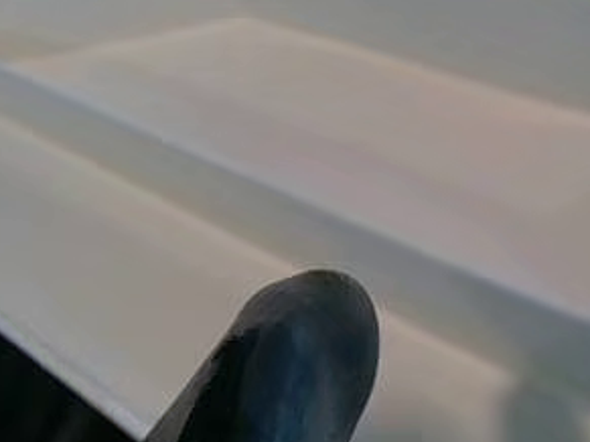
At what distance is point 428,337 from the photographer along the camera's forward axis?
14.3 centimetres

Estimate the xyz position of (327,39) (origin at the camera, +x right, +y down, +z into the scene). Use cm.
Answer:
(0.8, -4.3, 20.2)

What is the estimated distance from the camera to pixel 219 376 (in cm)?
7.3

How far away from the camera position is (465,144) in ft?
0.552

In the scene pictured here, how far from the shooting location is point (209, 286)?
170mm

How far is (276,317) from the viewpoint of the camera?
0.082m

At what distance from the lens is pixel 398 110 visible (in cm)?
18.2

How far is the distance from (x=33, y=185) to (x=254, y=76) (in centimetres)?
5.8

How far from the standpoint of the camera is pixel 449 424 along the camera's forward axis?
133mm

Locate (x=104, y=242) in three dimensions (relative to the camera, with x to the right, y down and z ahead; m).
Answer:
(-0.040, 0.005, 0.189)

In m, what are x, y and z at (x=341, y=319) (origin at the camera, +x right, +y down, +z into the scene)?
(0.005, 0.010, 0.088)

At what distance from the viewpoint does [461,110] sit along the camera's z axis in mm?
175

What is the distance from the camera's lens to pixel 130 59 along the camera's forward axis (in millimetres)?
229
